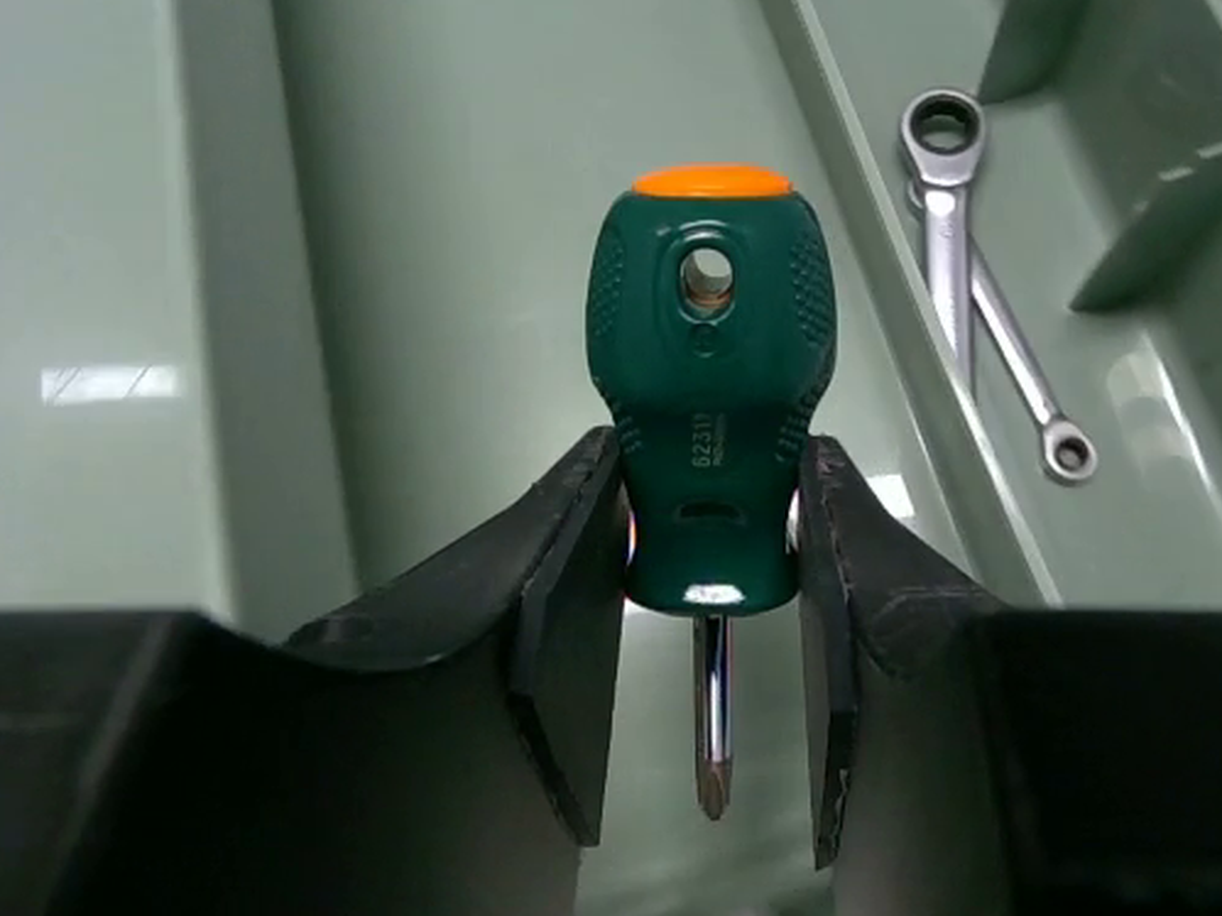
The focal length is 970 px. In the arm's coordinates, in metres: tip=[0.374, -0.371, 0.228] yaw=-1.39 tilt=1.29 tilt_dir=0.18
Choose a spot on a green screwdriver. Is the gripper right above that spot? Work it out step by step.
Green screwdriver: pixel (708, 314)
Where the gripper would land: (715, 455)
Offset right in the picture ≈ 0.000 m
Offset up in the picture ≈ 0.007 m
Picture right, in the arm's axes = (cos(yaw), sin(yaw)) = (cos(-1.39), sin(-1.39)) = (0.180, -0.984)
Picture up, in the arm's axes = (-sin(yaw), cos(yaw)) = (0.984, 0.180)
Move = offset right × picture right + offset up × picture up = 0.000 × (0.180, -0.984) + 0.007 × (0.984, 0.180) = (0.007, 0.001) m
New position = tip + move = (0.374, -0.371) + (0.007, 0.001) = (0.381, -0.370) m
Distance to move = √(0.007² + 0.001²) = 0.007 m
Lined up (within 0.02 m)? 0.007 < 0.02, so yes
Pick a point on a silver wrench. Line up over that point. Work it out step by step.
Silver wrench: pixel (978, 275)
Where the gripper would land: (715, 455)
Offset right in the picture ≈ 0.095 m
Offset up in the picture ≈ 0.131 m
Picture right, in the arm's axes = (cos(yaw), sin(yaw)) = (cos(-1.39), sin(-1.39)) = (0.180, -0.984)
Picture up, in the arm's axes = (-sin(yaw), cos(yaw)) = (0.984, 0.180)
Move = offset right × picture right + offset up × picture up = 0.095 × (0.180, -0.984) + 0.131 × (0.984, 0.180) = (0.146, -0.070) m
New position = tip + move = (0.374, -0.371) + (0.146, -0.070) = (0.520, -0.441) m
Distance to move = √(0.146² + (-0.070)²) = 0.162 m
Lined up already (within 0.02 m)? 0.162 ≥ 0.02, so no
